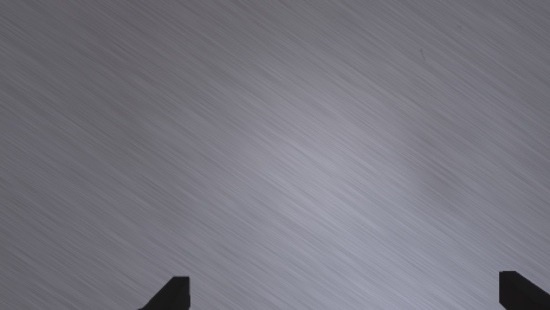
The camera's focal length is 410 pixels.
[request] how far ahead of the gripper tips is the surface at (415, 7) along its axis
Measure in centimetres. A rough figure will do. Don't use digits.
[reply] Three centimetres
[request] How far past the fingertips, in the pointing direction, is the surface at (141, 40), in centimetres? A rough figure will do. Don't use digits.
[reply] Three centimetres
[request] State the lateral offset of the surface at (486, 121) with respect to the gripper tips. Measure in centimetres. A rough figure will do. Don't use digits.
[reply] Six centimetres right
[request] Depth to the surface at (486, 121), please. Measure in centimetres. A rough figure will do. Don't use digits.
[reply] Fifteen centimetres
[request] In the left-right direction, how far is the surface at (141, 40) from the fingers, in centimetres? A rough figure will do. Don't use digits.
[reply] Seven centimetres left
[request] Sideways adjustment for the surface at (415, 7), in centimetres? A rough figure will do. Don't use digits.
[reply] Three centimetres right
